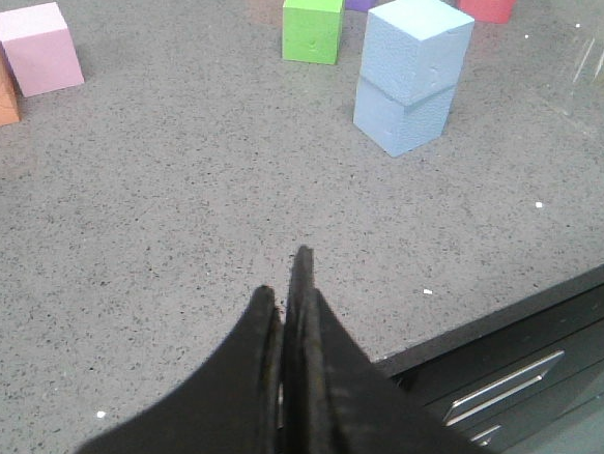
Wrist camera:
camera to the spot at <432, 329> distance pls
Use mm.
349 millimetres

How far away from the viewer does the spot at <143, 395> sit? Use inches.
12.3 inches

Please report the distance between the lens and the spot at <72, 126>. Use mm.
478 millimetres

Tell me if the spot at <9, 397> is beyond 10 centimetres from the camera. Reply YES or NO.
YES

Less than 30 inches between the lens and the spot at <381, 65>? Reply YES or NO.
YES

